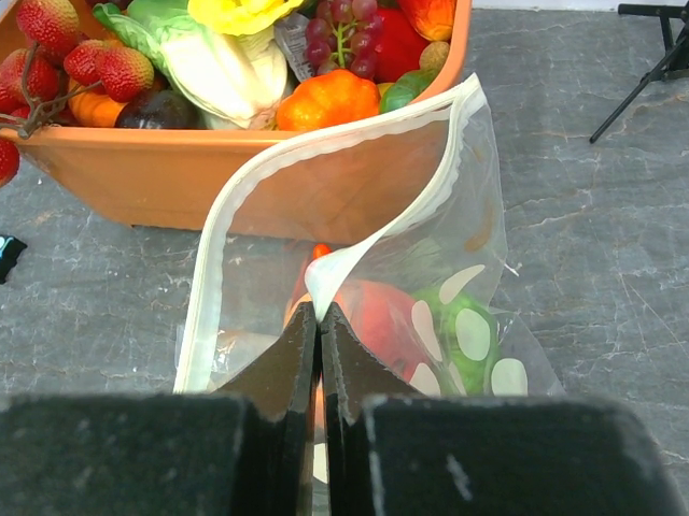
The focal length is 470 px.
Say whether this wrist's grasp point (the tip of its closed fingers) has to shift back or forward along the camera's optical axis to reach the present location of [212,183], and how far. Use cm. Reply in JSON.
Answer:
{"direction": "forward", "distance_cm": 17.9}

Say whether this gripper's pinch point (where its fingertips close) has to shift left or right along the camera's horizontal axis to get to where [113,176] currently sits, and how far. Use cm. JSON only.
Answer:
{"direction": "left", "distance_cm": 16.7}

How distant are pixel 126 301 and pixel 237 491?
0.44 m

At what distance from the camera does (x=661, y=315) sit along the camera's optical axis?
0.35 m

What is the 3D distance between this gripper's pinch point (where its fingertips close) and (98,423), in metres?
0.12

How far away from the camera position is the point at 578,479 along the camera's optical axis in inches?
1.23

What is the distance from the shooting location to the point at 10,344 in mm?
419

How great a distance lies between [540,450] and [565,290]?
369 mm

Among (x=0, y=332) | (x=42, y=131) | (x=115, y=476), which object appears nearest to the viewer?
(x=115, y=476)

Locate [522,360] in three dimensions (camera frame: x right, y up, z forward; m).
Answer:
(0.129, -0.075, 0.343)

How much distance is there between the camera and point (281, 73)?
0.33 metres

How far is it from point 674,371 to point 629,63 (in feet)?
1.00

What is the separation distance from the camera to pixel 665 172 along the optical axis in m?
0.40

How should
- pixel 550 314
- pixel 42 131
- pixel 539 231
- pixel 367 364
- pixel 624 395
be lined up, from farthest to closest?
1. pixel 539 231
2. pixel 550 314
3. pixel 624 395
4. pixel 42 131
5. pixel 367 364

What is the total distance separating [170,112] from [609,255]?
35.0 cm

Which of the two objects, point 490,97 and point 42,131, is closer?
point 42,131

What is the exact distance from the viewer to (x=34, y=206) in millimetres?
500

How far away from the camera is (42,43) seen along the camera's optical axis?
0.32 metres

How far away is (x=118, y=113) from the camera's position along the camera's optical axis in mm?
343

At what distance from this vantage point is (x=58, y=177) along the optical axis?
14.15 inches

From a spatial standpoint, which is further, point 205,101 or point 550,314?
point 550,314

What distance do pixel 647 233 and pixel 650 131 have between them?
0.356 ft

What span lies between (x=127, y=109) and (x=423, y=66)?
0.750 ft

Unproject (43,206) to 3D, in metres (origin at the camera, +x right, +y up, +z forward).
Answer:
(-0.334, 0.057, 0.498)

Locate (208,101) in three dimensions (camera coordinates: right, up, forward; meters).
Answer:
(-0.096, 0.110, 0.323)

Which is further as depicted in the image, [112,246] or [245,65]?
[112,246]

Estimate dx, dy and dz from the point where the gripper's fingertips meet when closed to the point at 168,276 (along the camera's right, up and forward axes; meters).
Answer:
(-0.157, 0.000, 0.279)
